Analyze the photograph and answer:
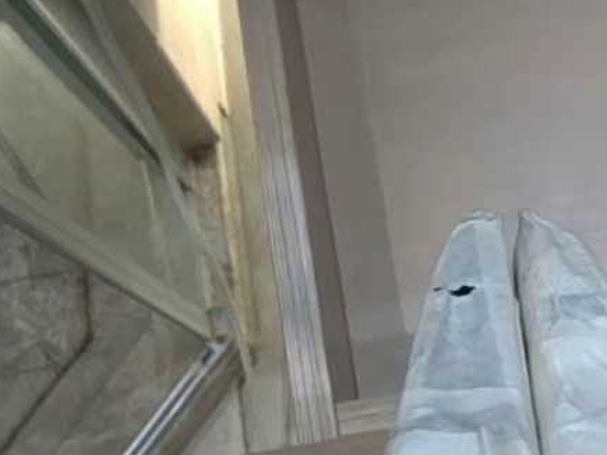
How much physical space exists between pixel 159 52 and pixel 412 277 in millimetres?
245

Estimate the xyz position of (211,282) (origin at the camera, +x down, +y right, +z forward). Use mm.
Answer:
(45, -72, 753)

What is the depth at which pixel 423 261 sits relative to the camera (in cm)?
51.6

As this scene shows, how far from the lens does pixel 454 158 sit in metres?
0.531

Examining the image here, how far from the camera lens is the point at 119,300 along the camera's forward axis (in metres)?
0.786

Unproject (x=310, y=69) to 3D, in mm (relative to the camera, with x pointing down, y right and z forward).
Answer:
(-96, 6, 560)

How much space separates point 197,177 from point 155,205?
0.109m

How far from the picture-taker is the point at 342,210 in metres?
0.533

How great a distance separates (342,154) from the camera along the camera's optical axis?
21.37 inches

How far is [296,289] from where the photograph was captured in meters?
0.405

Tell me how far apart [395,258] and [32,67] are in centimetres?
22.1

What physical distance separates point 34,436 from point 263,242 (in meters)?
0.242

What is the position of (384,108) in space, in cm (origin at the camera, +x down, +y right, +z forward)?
(-7.2, 5.0, 54.6)

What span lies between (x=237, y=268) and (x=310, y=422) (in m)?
0.390

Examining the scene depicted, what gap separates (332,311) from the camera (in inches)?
17.83

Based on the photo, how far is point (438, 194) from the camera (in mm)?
527

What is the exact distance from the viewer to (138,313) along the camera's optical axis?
2.552 feet
